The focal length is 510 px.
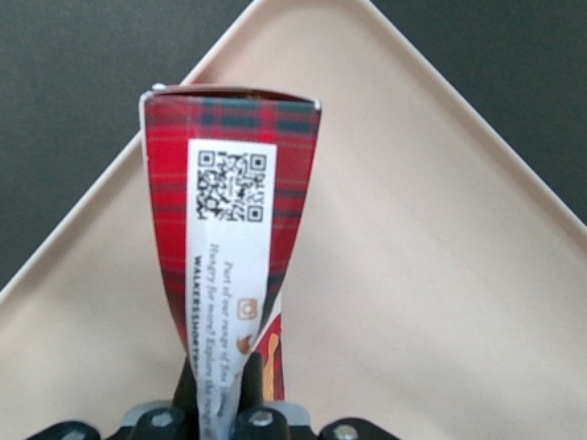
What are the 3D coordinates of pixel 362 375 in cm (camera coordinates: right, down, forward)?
(3.2, 7.4, 24.6)

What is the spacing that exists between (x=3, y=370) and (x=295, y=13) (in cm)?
19.5

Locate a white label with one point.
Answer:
(228, 242)

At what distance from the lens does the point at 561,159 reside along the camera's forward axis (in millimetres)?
248

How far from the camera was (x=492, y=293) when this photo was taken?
0.252 m

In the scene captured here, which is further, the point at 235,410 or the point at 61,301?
the point at 61,301

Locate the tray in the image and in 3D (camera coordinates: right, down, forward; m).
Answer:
(452,282), at (0.074, 0.029, 0.247)

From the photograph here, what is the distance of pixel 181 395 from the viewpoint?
12.9 centimetres

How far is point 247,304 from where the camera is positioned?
11.9cm

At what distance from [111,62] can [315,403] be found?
0.177 metres

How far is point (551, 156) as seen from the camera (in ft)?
0.808

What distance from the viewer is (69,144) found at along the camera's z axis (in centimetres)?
20.3

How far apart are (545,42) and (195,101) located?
0.625 ft

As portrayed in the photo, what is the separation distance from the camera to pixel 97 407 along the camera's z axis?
0.223 m

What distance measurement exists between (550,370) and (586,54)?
153mm

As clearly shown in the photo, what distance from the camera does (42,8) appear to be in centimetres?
19.3

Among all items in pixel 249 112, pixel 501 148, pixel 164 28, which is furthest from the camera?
pixel 501 148

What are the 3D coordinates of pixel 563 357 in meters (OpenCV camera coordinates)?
(0.134, 0.068, 0.265)

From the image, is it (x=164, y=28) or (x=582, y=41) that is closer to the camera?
(x=164, y=28)
